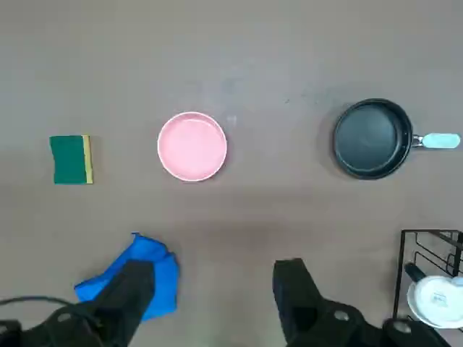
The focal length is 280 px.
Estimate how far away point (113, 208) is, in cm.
61.5
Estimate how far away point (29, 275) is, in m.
0.641
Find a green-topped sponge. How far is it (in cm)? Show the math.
Position in the image: (69, 150)
Edge pixels: (69, 135), (73, 183)
Size in pixels = √((73 - 69)² + (183 - 135)²) = 48 px
Physical size ≈ 10.2 cm
Depth = focal length × physical size / size in pixels = 280 × 10.2 / 48 = 59.5 cm
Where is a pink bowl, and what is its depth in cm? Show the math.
Position in the image: (192, 141)
Edge pixels: (192, 112), (192, 181)
Size in pixels = 181 - 112 = 69 px
Physical size ≈ 13.5 cm
Depth = focal length × physical size / size in pixels = 280 × 13.5 / 69 = 54.8 cm
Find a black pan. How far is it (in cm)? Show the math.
Position in the image: (375, 139)
Edge pixels: (377, 98), (403, 161)
Size in pixels = √((403 - 377)² + (161 - 98)²) = 68 px
Physical size ≈ 14.1 cm
Depth = focal length × physical size / size in pixels = 280 × 14.1 / 68 = 58.1 cm
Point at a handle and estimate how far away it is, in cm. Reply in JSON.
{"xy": [435, 140], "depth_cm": 54.9}
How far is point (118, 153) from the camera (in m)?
0.595
